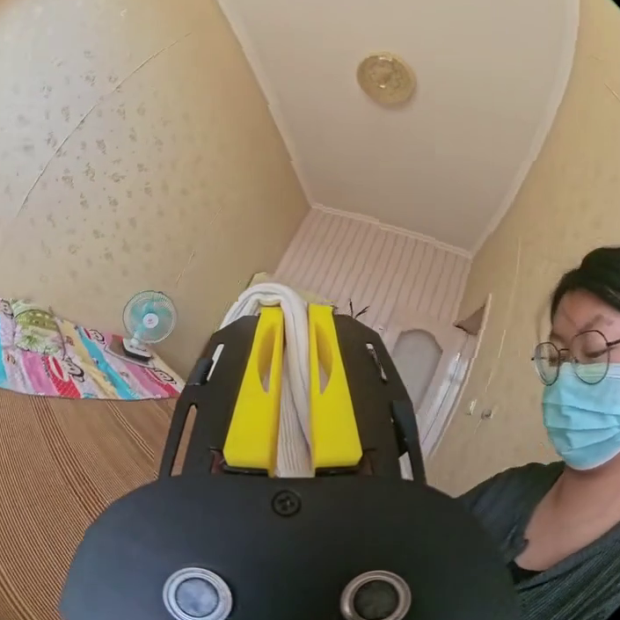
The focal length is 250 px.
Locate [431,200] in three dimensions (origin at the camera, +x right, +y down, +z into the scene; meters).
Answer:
(1.673, -1.496, 2.966)

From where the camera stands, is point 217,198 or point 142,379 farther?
point 217,198

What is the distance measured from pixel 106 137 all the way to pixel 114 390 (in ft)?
5.92

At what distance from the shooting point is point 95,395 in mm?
963

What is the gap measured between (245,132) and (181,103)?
91.8 centimetres

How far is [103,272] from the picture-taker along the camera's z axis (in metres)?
1.60

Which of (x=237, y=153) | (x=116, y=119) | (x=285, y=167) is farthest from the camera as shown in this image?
(x=285, y=167)

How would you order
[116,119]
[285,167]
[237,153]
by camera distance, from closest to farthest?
1. [116,119]
2. [237,153]
3. [285,167]

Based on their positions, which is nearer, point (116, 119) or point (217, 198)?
point (116, 119)

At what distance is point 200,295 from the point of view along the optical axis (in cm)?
275.7

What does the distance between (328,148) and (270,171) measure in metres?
0.85

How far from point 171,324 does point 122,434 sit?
49.07 inches

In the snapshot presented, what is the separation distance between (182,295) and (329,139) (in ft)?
8.63

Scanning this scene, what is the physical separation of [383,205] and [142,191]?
322.8 cm

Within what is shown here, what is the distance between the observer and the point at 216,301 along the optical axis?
304.1cm

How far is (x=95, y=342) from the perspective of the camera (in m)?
1.48

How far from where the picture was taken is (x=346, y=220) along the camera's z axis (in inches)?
160.51

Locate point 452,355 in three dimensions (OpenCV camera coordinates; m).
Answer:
(1.954, 0.624, 3.041)

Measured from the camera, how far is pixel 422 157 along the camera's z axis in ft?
7.92

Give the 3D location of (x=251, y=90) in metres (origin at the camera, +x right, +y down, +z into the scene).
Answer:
(-0.637, -2.510, 2.103)

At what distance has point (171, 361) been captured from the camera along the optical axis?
2.59 m

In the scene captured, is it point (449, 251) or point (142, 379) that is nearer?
point (142, 379)

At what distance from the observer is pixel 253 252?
3378mm
